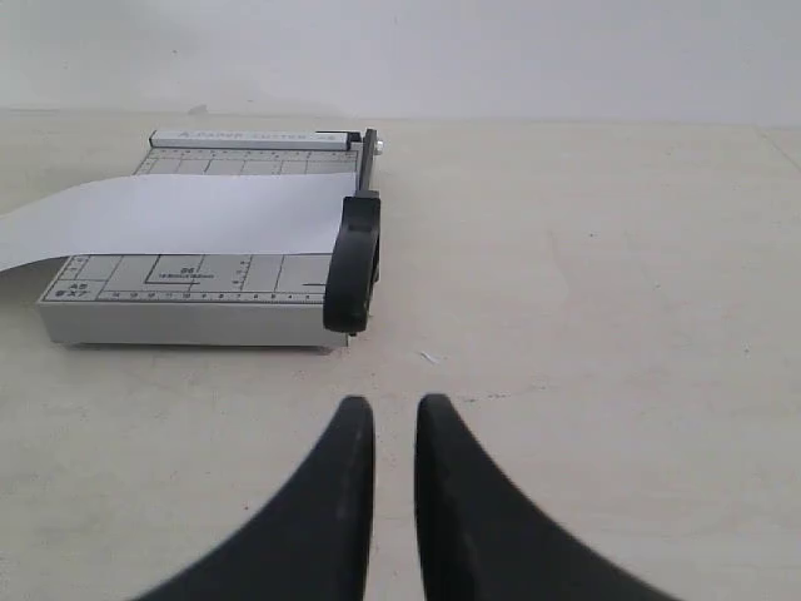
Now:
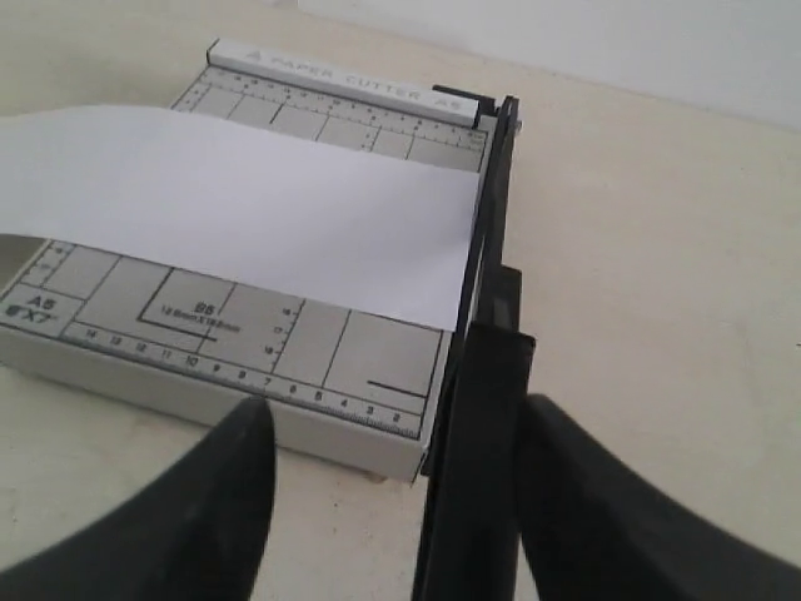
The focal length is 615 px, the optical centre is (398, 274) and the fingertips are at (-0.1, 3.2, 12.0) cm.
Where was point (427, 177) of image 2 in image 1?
[320, 180]
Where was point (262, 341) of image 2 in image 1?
[229, 278]
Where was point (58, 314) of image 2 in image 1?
[91, 290]
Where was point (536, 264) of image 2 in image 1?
[408, 225]
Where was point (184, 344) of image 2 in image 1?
[179, 289]
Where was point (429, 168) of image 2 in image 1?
[321, 175]
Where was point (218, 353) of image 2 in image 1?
[202, 289]
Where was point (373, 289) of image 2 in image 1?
[296, 242]
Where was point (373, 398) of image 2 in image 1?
[308, 291]
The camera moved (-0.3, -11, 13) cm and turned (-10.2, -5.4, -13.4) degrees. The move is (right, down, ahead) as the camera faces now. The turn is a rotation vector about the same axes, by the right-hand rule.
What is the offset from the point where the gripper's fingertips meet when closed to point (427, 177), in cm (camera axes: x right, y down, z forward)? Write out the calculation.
Match in image 1: (320, 180)
Lens distortion: small
With the camera's turn undone = (320, 180) rotated by (10.2, 5.4, 13.4) degrees = (414, 56)
Shift in y = 56 - 177 = -121 px
Pixels from centre = 56 - 274 = -218 px
Depth = (focal length * move down - pixels from centre * move ahead) / shift = (615 * (-11) - (-218) * 13) / (-121) = (-6765 - (-2834)) / (-121) = -3931 / (-121) = 32.5 cm
Right of the camera = (x - centre x) * depth / focal length = (427 - 398) * 32.5 / 615 = 1.5 cm
Down from the camera = (y - centre y) * depth / focal length = (177 - 274) * 32.5 / 615 = -5.1 cm
From the fingertips = (right, down, depth) - fingertips = (1.5, -5.1, 32.5) - (-0.1, 3.2, 12.0) = (1.6, -8.3, 20.5) cm
Is that point where the fingertips would close? no
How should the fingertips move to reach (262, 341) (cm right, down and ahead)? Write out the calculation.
Match in image 1: (229, 278)
Lens distortion: small
With the camera's turn undone = (229, 278) rotated by (10.2, 5.4, 13.4) degrees = (303, 137)
Shift in y = 137 - 341 = -204 px
Pixels from centre = 137 - 274 = -137 px
Depth = (focal length * move down - pixels from centre * move ahead) / shift = (615 * (-11) - (-137) * 13) / (-204) = (-6765 - (-1781)) / (-204) = -4984 / (-204) = 24.4 cm
Right of the camera = (x - centre x) * depth / focal length = (262 - 398) * 24.4 / 615 = -5.4 cm
Down from the camera = (y - centre y) * depth / focal length = (341 - 274) * 24.4 / 615 = 2.7 cm
From the fingertips = (right, down, depth) - fingertips = (-5.4, 2.7, 24.4) - (-0.1, 3.2, 12.0) = (-5.3, -0.5, 12.4) cm
Is that point where the fingertips would close? no
